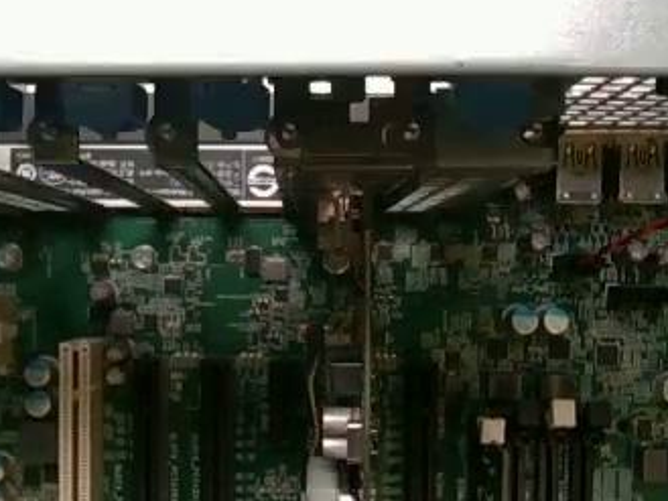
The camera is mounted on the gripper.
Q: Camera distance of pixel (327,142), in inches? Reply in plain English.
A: Pixel (327,142) appears at a camera distance of 5.3 in.
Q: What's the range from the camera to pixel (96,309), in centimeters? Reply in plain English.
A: Pixel (96,309) is at a depth of 24.1 cm.
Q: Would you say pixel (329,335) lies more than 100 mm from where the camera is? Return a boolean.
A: True
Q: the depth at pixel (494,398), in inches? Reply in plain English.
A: Pixel (494,398) appears at a camera distance of 9.6 in.
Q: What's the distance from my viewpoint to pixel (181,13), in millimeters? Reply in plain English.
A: Pixel (181,13) sits 94 mm from the camera.
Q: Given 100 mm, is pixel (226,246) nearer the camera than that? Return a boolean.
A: False
